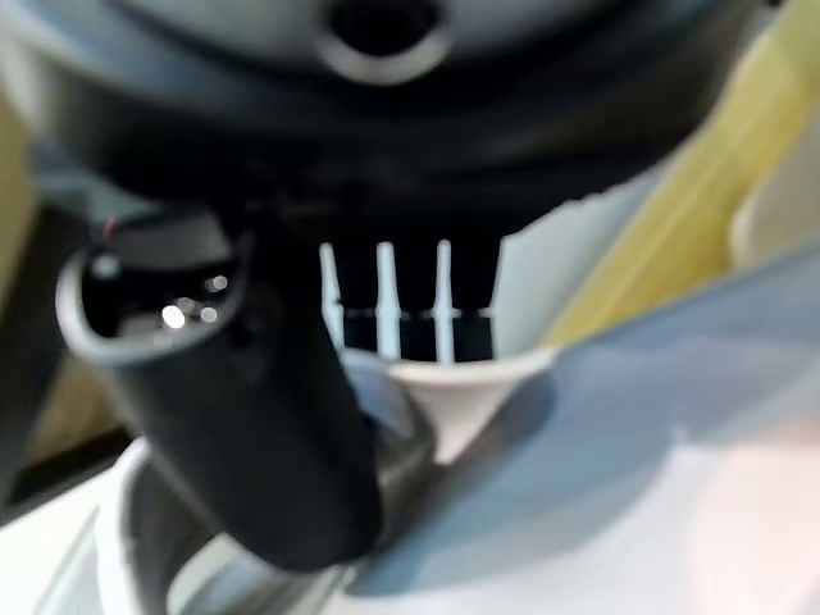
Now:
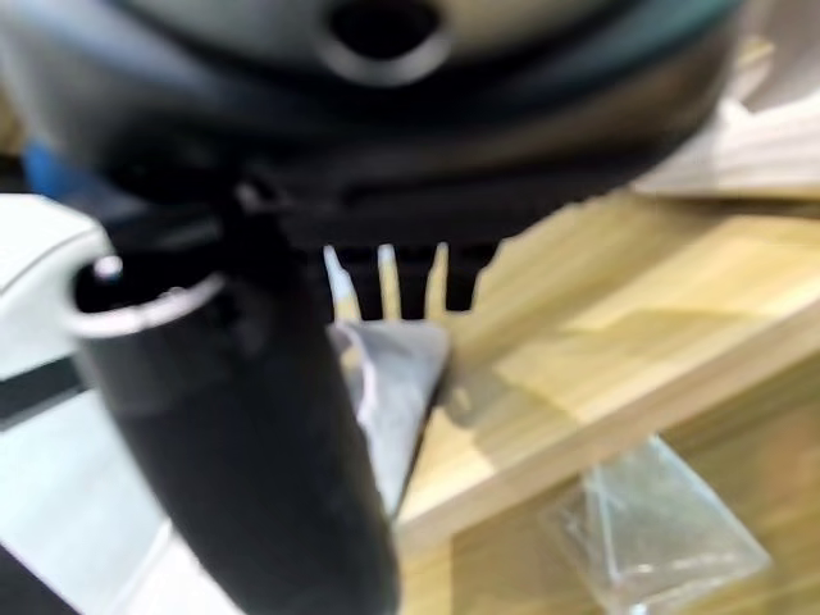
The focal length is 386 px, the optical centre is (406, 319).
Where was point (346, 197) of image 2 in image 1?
on the gripper
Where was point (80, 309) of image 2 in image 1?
on the gripper
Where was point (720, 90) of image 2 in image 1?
on the gripper
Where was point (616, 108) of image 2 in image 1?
on the gripper
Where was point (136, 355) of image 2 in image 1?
on the gripper
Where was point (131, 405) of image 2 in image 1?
on the gripper
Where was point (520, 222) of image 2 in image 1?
on the gripper
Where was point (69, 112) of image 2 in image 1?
on the gripper
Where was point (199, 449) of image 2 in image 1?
on the gripper
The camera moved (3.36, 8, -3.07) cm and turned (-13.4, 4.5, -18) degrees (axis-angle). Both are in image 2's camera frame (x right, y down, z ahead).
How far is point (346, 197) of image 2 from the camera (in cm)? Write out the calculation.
Same point in image 1: it moves with the camera, so can't triangulate
Estimated depth ≈ 5.8 cm
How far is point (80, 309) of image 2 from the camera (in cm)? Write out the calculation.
Same point in image 1: it moves with the camera, so can't triangulate
Estimated depth ≈ 6.1 cm
